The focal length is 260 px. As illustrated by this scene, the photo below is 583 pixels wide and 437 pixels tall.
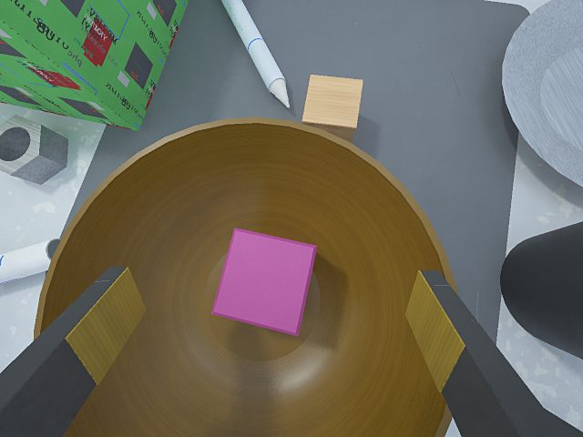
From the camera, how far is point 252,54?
0.606 ft

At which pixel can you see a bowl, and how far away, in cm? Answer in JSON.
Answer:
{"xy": [237, 363], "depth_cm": 15.1}

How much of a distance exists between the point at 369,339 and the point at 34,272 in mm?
208

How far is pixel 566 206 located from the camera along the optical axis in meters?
0.160

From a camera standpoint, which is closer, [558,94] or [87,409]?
[87,409]

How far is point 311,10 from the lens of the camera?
20.2cm

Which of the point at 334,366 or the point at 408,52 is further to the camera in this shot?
the point at 408,52

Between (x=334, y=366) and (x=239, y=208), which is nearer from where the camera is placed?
(x=334, y=366)

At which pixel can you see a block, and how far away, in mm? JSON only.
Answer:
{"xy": [265, 281], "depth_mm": 118}

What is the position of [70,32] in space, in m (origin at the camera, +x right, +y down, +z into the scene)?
(-0.112, -0.095, 0.131)

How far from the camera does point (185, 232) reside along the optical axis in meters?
0.157

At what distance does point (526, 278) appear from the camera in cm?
13.2

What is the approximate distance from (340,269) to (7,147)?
242 millimetres

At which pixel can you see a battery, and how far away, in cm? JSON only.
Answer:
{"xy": [27, 260], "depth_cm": 15.8}

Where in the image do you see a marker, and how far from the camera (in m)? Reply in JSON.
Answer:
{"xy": [257, 49], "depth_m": 0.182}

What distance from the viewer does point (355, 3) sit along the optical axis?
0.657 ft

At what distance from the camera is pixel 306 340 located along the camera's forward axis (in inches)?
5.96

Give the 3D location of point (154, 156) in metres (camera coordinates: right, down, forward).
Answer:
(-0.066, -0.030, 0.125)

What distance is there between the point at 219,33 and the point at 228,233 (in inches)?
6.33

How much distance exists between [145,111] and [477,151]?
235mm

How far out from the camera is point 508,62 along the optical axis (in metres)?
0.163

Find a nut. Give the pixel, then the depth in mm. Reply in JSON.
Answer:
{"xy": [39, 154], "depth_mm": 170}

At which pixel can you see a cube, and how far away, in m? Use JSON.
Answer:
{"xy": [333, 105], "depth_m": 0.150}
